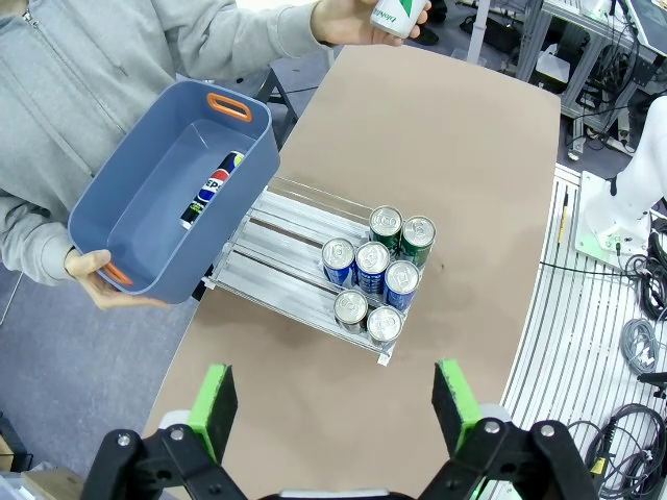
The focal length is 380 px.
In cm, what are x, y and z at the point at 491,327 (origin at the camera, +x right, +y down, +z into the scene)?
(28.6, 13.8, 64.1)

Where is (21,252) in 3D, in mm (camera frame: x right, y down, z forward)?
(-469, 0, 418)

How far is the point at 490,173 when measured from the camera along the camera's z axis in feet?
2.452

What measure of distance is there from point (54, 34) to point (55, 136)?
0.153m

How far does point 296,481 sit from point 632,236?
93.7cm

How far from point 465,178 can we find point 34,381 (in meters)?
2.312

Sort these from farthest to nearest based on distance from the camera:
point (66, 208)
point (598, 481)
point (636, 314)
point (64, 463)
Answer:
point (64, 463), point (636, 314), point (598, 481), point (66, 208)

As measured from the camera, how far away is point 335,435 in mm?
602

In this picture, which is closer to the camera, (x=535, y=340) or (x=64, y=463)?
(x=535, y=340)

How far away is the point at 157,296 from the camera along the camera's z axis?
1.374 feet

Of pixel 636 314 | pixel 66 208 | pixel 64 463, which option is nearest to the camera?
pixel 66 208

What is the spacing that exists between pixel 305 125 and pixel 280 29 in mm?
356

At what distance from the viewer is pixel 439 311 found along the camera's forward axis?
66.1cm

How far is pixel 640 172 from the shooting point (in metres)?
0.584

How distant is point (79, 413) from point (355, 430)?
1681mm

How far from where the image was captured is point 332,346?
65.7 cm

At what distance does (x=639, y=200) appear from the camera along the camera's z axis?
62.8 centimetres

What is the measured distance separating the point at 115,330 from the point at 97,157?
1440mm

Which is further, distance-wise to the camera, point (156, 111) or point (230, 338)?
point (230, 338)

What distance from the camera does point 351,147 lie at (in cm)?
79.5

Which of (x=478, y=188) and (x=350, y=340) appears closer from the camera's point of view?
(x=350, y=340)

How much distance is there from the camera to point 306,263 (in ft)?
2.321

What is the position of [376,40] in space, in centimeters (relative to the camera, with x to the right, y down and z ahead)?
(5.4, -28.3, 44.3)
